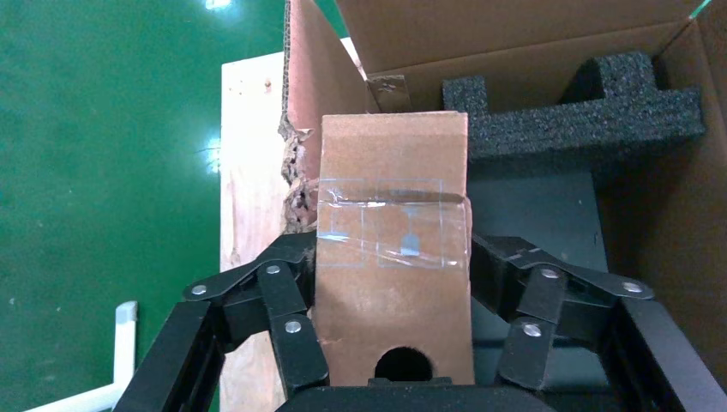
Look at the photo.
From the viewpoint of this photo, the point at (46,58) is 51 cm away.
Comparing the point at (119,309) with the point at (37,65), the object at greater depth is the point at (37,65).
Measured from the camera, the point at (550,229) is 35 cm away.
